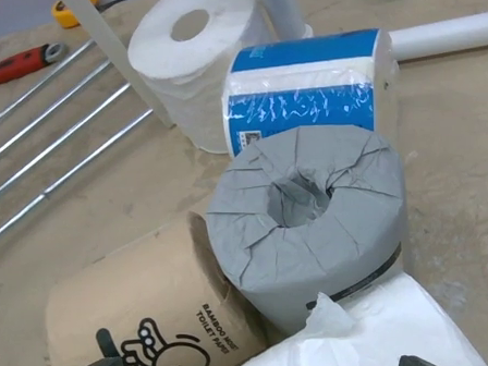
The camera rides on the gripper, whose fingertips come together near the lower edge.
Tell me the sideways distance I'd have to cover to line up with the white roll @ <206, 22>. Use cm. 4.1 centimeters to the left.
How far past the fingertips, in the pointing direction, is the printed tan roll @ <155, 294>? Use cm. Around 10.5 centimeters forward.
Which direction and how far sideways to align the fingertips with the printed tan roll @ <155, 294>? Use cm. Approximately 6.1 centimeters to the left.
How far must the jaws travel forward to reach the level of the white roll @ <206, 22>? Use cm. 33.0 centimeters or so.
